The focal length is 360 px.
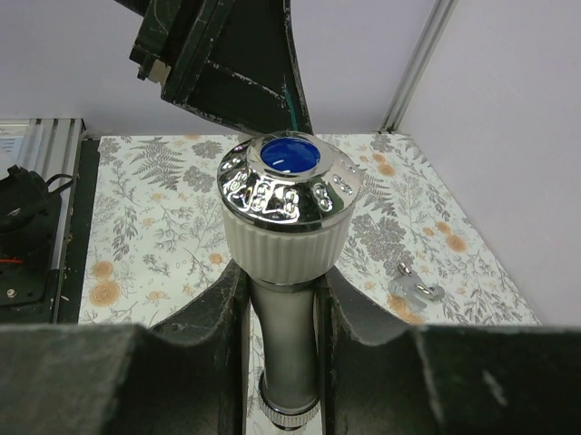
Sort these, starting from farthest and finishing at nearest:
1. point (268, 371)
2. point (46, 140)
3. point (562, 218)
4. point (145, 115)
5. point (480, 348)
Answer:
point (145, 115) → point (46, 140) → point (562, 218) → point (268, 371) → point (480, 348)

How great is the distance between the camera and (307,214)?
0.281ft

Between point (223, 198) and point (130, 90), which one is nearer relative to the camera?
point (223, 198)

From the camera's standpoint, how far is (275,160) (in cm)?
9.3

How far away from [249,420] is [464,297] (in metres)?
0.400

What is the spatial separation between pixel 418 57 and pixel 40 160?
79.7 centimetres

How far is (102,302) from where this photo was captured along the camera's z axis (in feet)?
1.587

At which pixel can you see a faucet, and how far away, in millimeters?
(286, 217), 85 millimeters

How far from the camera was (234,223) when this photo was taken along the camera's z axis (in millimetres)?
91

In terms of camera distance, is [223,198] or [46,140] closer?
[223,198]

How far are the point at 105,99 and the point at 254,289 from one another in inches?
28.95

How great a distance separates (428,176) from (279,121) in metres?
0.690

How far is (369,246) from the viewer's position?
634 mm

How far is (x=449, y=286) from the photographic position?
0.605 metres

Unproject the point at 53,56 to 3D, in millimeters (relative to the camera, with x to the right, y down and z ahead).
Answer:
(-417, -287, 621)

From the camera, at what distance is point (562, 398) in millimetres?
31

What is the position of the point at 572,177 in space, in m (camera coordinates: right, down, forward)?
(0.431, -0.063, 0.535)

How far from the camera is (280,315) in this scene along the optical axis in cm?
11.6
